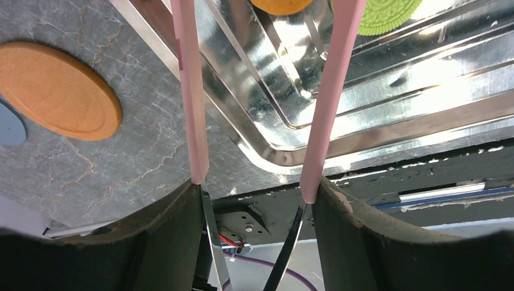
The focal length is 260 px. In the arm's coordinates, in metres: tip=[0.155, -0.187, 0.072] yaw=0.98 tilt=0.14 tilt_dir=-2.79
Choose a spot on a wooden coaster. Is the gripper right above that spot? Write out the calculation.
Wooden coaster: pixel (52, 87)
Going straight down, the gripper lands at: (268, 109)
Error right in the image ≈ -0.160 m
Error up in the image ≈ 0.013 m
Image right, in the arm's axes = (cos(yaw), sin(yaw)) = (cos(0.98), sin(0.98)) = (0.557, 0.830)
Image up, in the arm's axes = (-sin(yaw), cos(yaw)) = (-0.830, 0.557)
Move = error right · image right + error up · image up = -0.160 · (0.557, 0.830) + 0.013 · (-0.830, 0.557) = (-0.100, -0.126) m
New position = tip + move = (0.155, -0.187) + (-0.100, -0.126) = (0.055, -0.313) m
Length of the move = √((-0.100)² + (-0.126)²) = 0.161 m
Lined up (within 0.02 m)? 0.161 ≥ 0.02, so no
